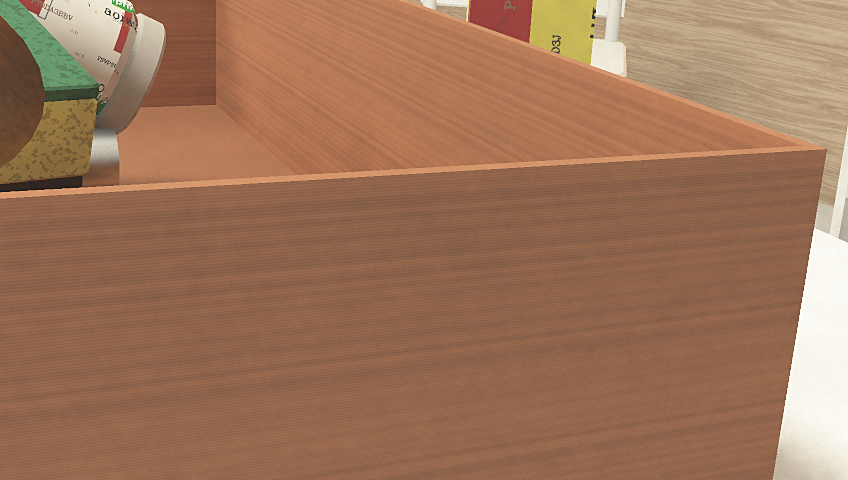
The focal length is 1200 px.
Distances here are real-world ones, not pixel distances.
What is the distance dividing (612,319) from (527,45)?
6.50 inches

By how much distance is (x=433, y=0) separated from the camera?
97.60 inches

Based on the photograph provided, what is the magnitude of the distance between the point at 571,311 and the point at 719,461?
69mm

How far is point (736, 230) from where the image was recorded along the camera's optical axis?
29.1cm

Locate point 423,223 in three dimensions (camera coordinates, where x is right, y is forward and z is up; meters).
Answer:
(0.000, 0.256, 0.004)

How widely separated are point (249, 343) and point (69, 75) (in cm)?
23.4

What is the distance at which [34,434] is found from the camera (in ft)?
0.773

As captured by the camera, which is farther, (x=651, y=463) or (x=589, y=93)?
(x=589, y=93)

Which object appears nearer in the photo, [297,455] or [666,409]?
[297,455]

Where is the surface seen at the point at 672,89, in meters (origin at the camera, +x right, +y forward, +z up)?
(0.714, 3.441, 0.432)

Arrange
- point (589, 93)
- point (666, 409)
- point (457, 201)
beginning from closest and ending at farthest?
point (457, 201) → point (666, 409) → point (589, 93)

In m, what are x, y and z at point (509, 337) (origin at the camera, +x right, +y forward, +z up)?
(0.020, 0.274, -0.022)

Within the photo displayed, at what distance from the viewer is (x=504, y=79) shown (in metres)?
0.439

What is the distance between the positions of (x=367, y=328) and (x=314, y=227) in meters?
0.027

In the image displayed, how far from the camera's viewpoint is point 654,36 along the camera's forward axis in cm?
346.7

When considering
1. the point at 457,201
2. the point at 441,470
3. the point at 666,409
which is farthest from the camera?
the point at 666,409

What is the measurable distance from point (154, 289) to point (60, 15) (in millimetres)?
347

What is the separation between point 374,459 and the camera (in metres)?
0.270

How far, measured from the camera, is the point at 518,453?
0.937ft

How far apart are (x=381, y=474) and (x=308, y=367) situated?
34 millimetres

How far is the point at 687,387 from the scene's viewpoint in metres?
0.300

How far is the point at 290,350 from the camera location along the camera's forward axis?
0.252m
